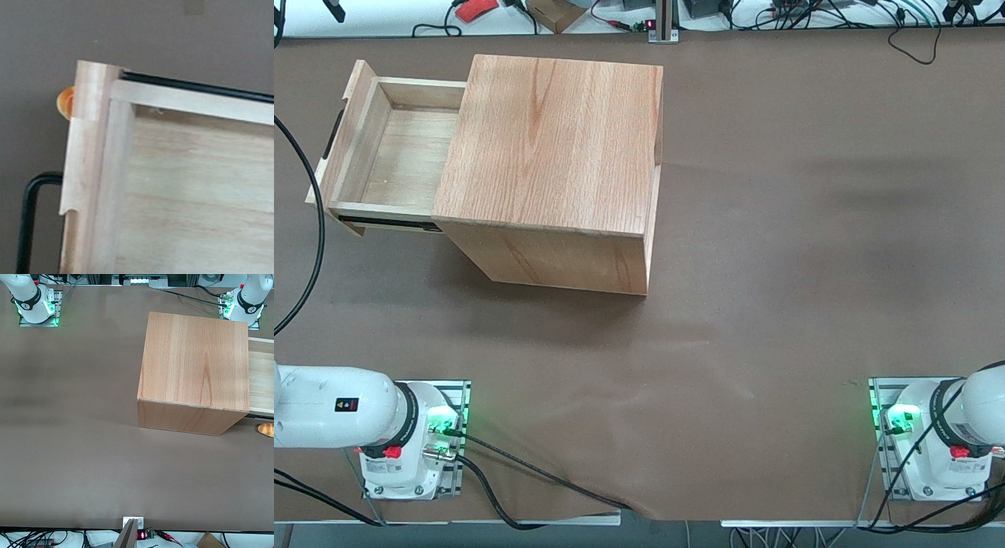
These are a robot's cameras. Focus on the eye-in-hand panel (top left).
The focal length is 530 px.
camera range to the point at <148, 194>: 41.2 cm
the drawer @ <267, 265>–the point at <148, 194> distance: 11.4 cm
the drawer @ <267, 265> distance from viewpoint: 41.5 cm
